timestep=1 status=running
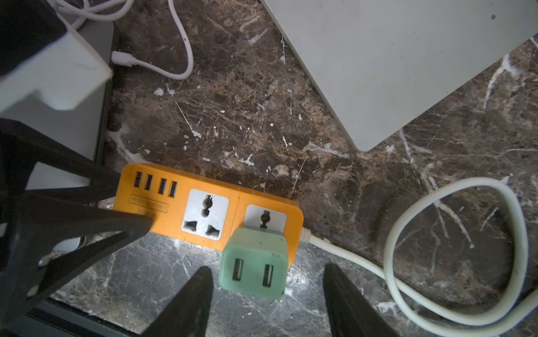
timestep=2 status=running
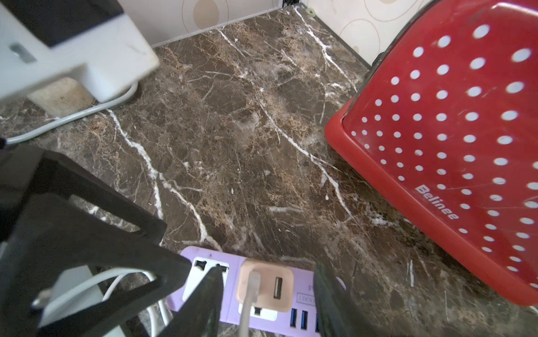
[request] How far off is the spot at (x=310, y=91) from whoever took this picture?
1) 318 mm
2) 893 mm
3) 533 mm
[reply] 1)
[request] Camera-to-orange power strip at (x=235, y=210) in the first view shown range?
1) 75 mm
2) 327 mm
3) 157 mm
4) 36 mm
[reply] 3)
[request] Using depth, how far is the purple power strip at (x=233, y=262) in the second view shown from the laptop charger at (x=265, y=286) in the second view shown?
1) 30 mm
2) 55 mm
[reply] 2)
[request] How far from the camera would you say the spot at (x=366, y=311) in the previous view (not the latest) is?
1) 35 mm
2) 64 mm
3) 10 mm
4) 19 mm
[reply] 2)
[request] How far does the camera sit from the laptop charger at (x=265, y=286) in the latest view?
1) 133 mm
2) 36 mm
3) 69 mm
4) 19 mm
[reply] 1)
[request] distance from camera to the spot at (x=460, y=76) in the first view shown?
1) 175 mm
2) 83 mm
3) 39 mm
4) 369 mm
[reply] 1)
